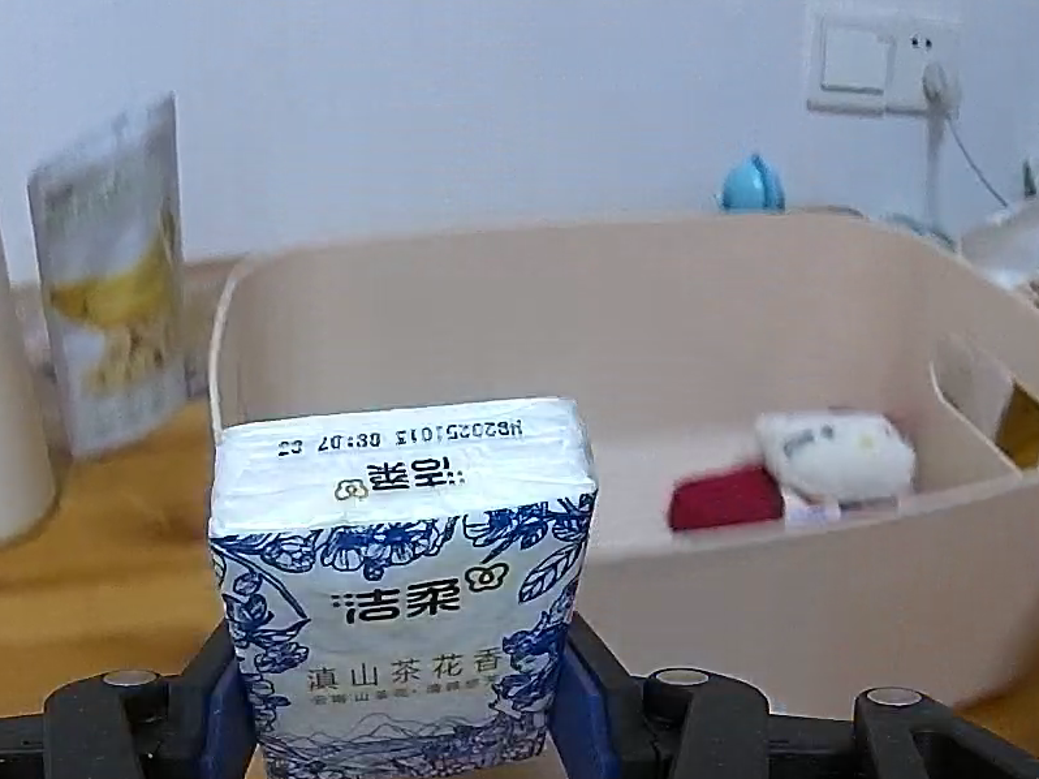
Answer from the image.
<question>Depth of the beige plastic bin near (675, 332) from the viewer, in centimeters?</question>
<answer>approximately 42.2 centimetres</answer>
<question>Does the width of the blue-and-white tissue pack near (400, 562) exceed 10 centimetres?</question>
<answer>no</answer>
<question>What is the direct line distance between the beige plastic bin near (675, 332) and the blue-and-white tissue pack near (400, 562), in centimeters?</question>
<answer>approximately 33.7 centimetres</answer>
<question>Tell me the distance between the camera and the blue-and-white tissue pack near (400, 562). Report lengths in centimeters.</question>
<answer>approximately 11.1 centimetres</answer>
